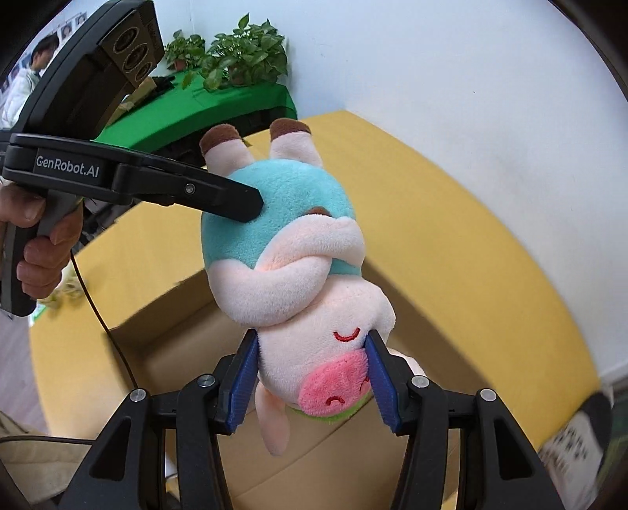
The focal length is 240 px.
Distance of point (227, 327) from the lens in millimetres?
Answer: 324 millimetres
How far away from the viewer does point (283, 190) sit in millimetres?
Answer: 115 millimetres
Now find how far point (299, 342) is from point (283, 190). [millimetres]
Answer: 74 millimetres
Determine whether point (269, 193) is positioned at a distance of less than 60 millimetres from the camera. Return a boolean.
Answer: false
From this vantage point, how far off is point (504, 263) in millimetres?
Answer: 423 millimetres
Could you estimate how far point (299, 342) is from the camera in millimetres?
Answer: 108 millimetres
